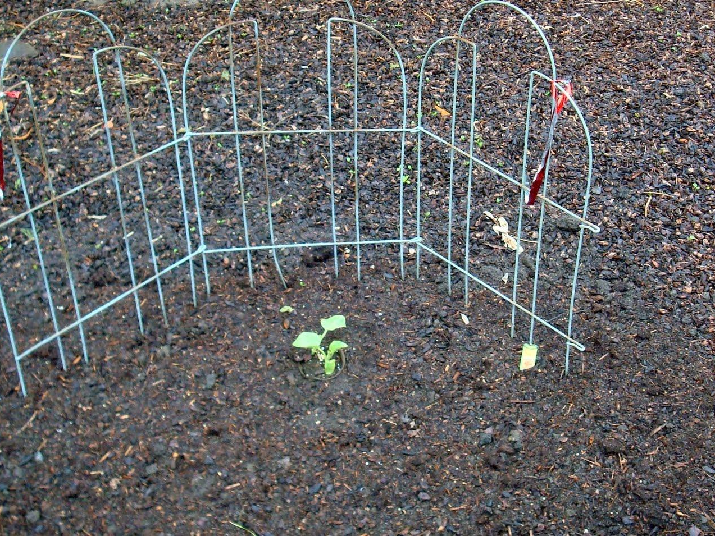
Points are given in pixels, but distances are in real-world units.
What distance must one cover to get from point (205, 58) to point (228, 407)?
2.42 metres

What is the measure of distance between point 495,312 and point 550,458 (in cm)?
75

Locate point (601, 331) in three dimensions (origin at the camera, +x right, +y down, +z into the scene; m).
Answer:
(1.03, 0.27, 3.45)

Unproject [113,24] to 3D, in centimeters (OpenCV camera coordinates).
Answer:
(-148, -148, 493)

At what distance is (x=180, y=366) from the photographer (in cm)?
326

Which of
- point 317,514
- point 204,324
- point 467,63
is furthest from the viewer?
point 467,63

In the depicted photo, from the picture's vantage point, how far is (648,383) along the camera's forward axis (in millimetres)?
3253

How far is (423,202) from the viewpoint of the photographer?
13.3ft

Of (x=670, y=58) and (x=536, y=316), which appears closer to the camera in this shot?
(x=536, y=316)

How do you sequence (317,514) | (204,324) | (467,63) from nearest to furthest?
1. (317,514)
2. (204,324)
3. (467,63)

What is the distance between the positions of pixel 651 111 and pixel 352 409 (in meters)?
2.72

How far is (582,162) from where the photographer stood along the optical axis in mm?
4341

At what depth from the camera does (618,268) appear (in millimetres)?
3778

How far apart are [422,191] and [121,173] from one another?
4.97ft

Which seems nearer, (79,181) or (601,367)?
(601,367)

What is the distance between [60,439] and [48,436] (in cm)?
5

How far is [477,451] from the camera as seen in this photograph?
3011 mm

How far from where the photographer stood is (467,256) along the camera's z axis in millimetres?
3539

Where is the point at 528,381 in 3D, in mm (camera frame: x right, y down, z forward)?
(678, 453, 3243)

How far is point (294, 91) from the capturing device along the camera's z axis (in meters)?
4.56

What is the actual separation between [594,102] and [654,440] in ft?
7.69

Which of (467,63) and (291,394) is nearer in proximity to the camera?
(291,394)

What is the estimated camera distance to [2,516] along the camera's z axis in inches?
107
